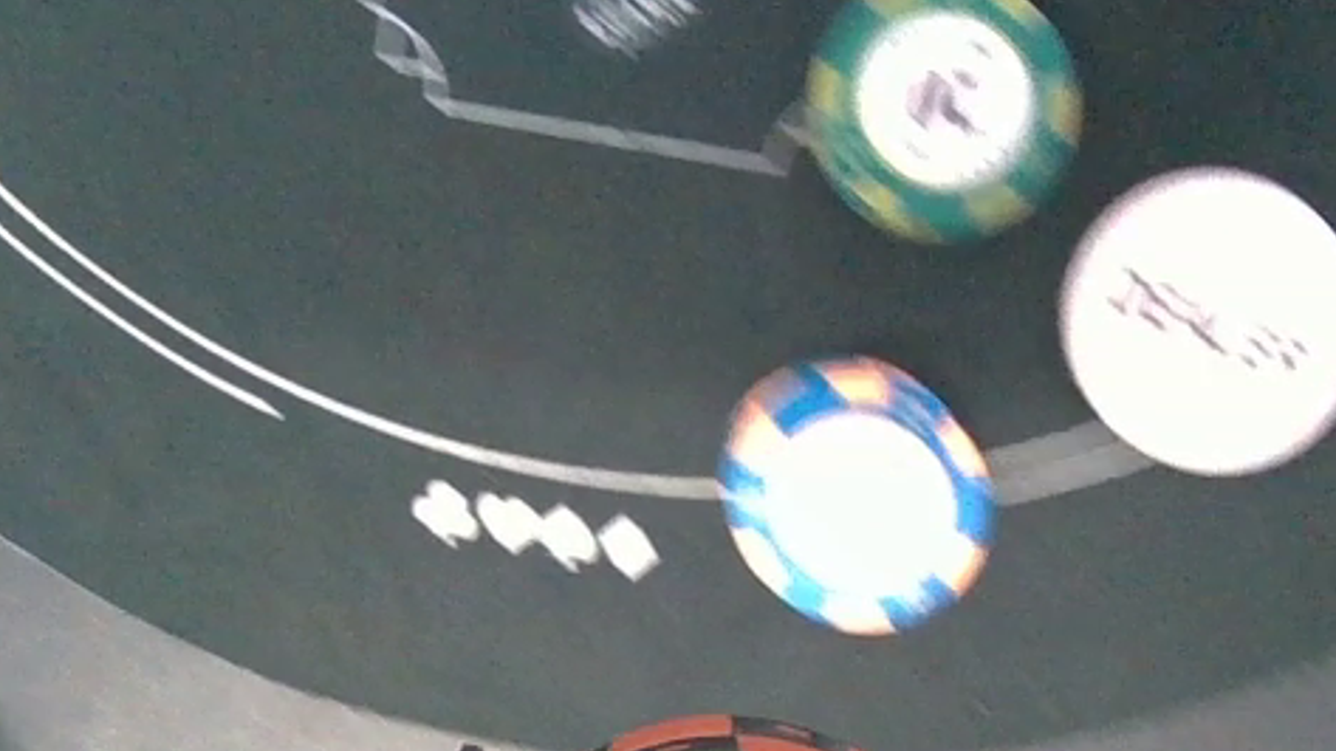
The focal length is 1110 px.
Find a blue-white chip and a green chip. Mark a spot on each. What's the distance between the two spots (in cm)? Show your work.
Blue-white chip: at (857, 489), depth ≈ 17.5 cm
Green chip: at (944, 91), depth ≈ 17.2 cm
Difference across the image ≈ 6.4 cm
Depth difference = 17.5 − 17.2 = 0.3 cm
Total distance = √(difference across the image² + depth difference²) = √(6.4² + 0.3²) = 6.4 cm
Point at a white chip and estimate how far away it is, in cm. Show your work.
Position in the image: (1215, 303)
Edges: (1105, 213), (1327, 434)
Span in pixels = √((1327 − 1105)² + (434 − 213)²) = 313 px
Real span ≈ 5.3 cm
Depth = focal length × real span / span in pixels = 1110 × 5.3 / 313 = 18.8 cm
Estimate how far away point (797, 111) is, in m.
0.18
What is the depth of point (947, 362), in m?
0.19
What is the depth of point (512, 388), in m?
0.19
